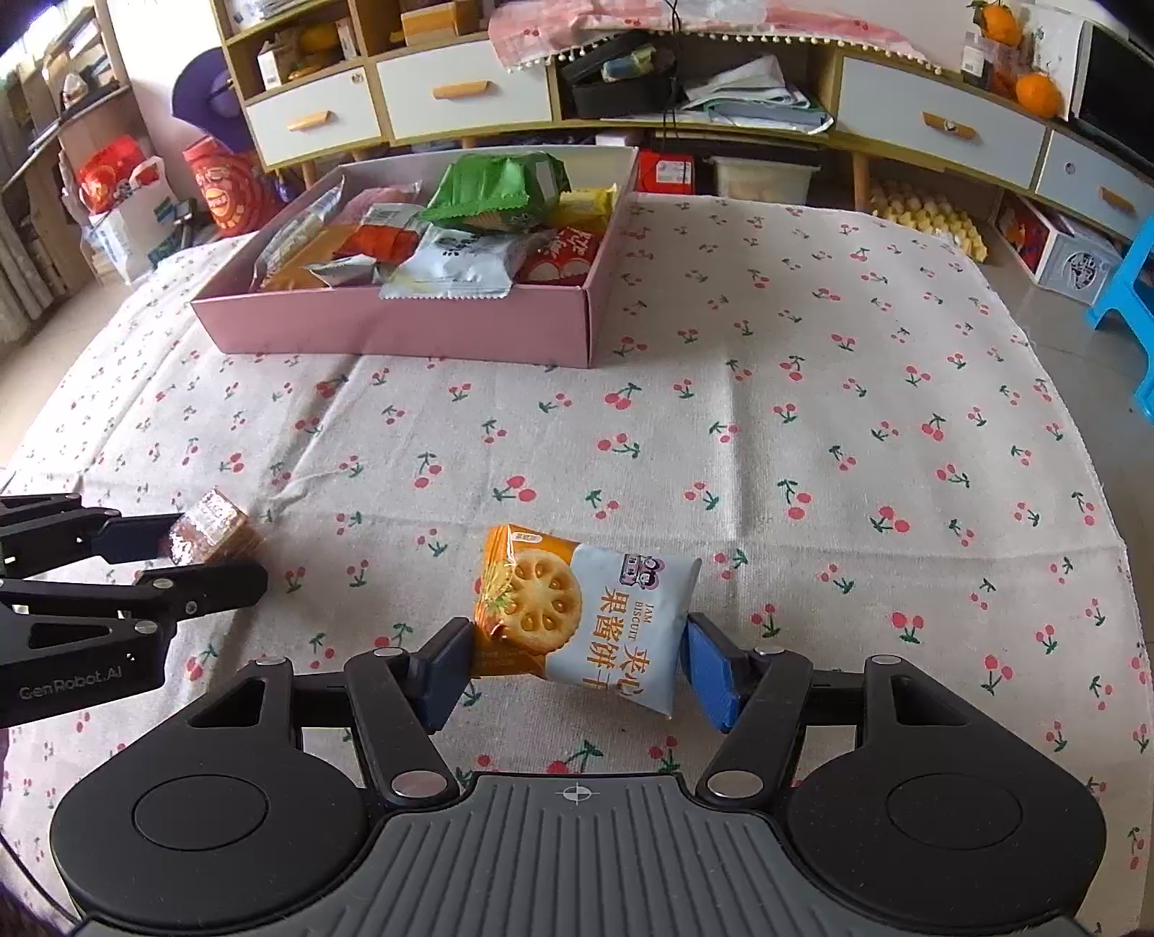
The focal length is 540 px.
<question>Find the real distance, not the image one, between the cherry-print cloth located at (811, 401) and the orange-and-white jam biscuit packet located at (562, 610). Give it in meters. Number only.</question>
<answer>0.159</answer>
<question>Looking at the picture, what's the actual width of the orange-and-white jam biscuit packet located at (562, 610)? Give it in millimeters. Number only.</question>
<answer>36</answer>
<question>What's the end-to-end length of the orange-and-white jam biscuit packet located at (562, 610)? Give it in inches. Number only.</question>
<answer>2.0</answer>
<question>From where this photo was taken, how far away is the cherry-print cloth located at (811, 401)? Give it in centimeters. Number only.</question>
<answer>22.3</answer>
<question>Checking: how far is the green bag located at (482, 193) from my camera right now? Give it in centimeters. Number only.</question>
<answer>21.7</answer>
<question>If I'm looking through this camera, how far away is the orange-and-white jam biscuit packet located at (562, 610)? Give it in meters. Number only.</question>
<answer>0.130</answer>
